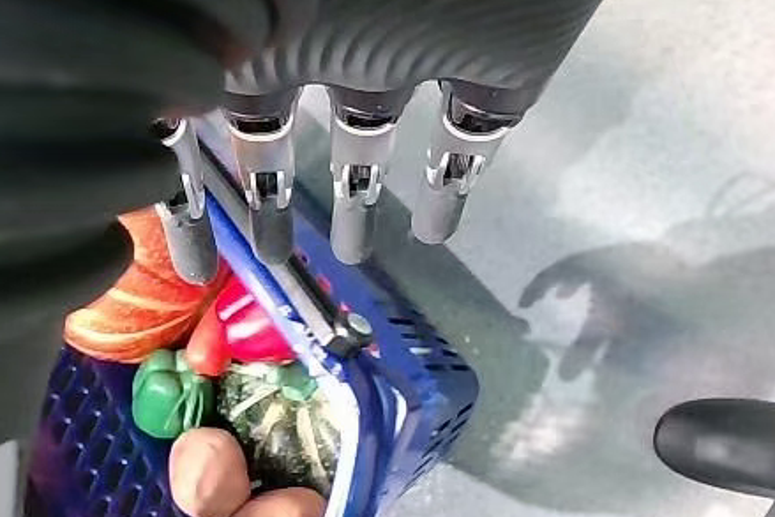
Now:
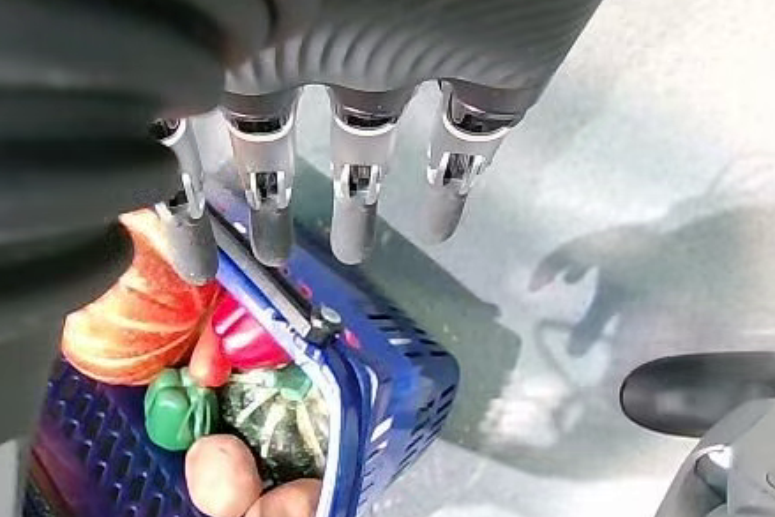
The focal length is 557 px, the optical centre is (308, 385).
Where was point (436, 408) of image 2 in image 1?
[451, 428]
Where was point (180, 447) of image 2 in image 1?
[167, 435]
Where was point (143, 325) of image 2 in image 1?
[140, 300]
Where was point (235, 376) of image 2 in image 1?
[234, 366]
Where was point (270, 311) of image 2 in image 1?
[286, 309]
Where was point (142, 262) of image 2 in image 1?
[145, 229]
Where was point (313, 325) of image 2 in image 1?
[337, 333]
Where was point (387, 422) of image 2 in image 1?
[402, 446]
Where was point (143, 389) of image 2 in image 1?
[134, 367]
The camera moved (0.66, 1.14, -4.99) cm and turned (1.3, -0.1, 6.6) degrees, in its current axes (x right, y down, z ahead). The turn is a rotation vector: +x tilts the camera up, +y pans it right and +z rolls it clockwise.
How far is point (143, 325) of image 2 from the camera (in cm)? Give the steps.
In image 1: (140, 300)
Lens distortion: small
With the camera's turn undone = (140, 300) rotated by (-1.3, 0.1, -6.6) degrees = (134, 333)
Shift in x = 134 - 143 = -9 px, too small to triangulate
Depth ≈ 52.1 cm
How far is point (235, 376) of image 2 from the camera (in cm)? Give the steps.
In image 1: (234, 366)
Lens distortion: small
With the camera's turn undone = (234, 366) rotated by (-1.3, 0.1, -6.6) degrees = (234, 387)
Shift in y = 387 - 376 = 11 px
Pixels from centre = 387 - 385 = 2 px
Depth = (focal length · move down - pixels from centre · move ahead) / shift = (557 · 1.14 - 2 · (-4.99)) / 11 = (634.98 - (-9.98)) / 11 = 644.96 / 11 = 58.6 cm
